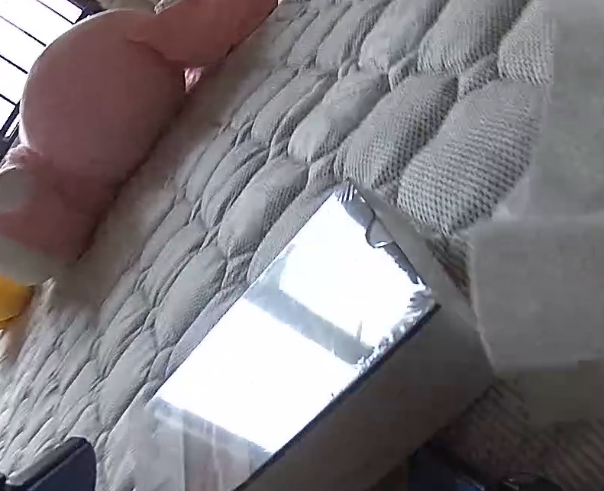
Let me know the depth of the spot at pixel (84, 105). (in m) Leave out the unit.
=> 0.641
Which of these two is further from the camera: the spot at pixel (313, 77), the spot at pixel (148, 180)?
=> spot at pixel (148, 180)
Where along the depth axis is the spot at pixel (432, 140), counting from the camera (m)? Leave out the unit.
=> 0.227
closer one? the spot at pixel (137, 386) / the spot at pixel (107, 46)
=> spot at pixel (137, 386)
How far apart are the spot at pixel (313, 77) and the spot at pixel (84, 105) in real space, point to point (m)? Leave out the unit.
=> 0.375
